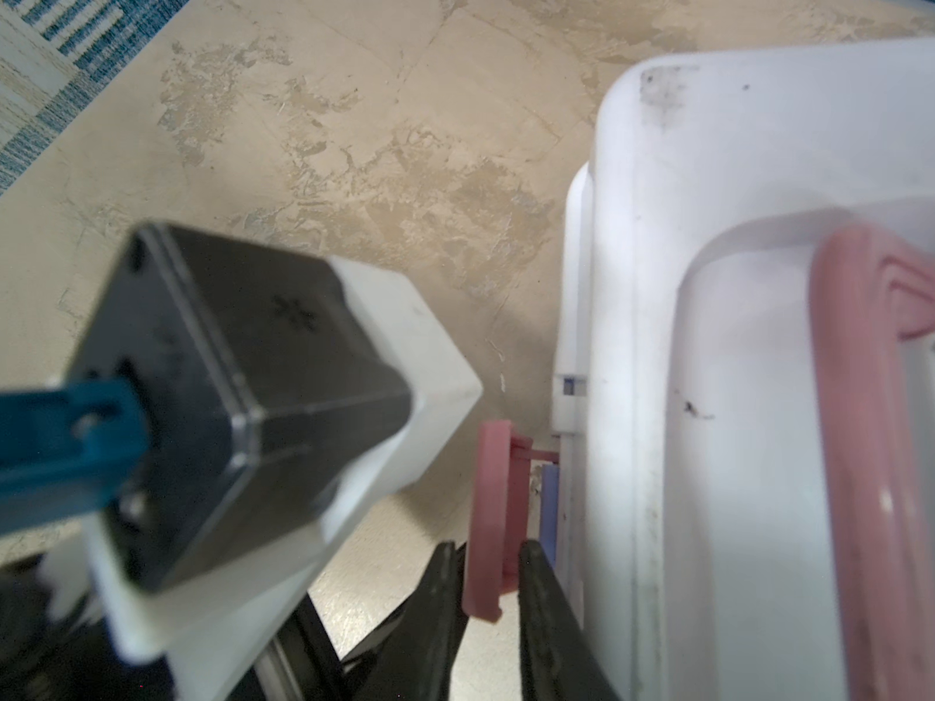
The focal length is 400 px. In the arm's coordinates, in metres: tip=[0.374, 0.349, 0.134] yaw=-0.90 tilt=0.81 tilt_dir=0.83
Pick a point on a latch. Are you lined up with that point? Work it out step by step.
Latch: pixel (489, 485)
Going straight down, the gripper lands at: (488, 566)
Gap right in the image: about 0.000 m
Gap up in the image: about 0.018 m
Image right, in the arm's axes = (cos(yaw), sin(yaw)) = (cos(-0.90), sin(-0.90)) = (0.622, -0.783)
Image up, in the arm's axes = (-sin(yaw), cos(yaw)) = (0.783, 0.622)
Move = gap right * image right + gap up * image up = 0.000 * (0.622, -0.783) + 0.018 * (0.783, 0.622) = (0.014, 0.011) m
Target = tip + move = (0.374, 0.349) + (0.014, 0.011) = (0.388, 0.360) m
Distance to move = sqrt(0.014^2 + 0.011^2) = 0.018 m
Lined up (within 0.02 m)? 0.018 < 0.02, so yes
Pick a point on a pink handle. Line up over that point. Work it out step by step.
Pink handle: pixel (855, 425)
Going straight down, the gripper lands at: (488, 566)
Gap right in the image: about 0.064 m
Gap up in the image: about 0.026 m
Image right, in the arm's axes = (cos(yaw), sin(yaw)) = (cos(-0.90), sin(-0.90)) = (0.622, -0.783)
Image up, in the arm's axes = (-sin(yaw), cos(yaw)) = (0.783, 0.622)
Move = gap right * image right + gap up * image up = 0.064 * (0.622, -0.783) + 0.026 * (0.783, 0.622) = (0.060, -0.034) m
Target = tip + move = (0.374, 0.349) + (0.060, -0.034) = (0.434, 0.315) m
Distance to move = sqrt(0.060^2 + (-0.034)^2) = 0.069 m
Lined up before moving (within 0.02 m)? 0.069 >= 0.02, so no
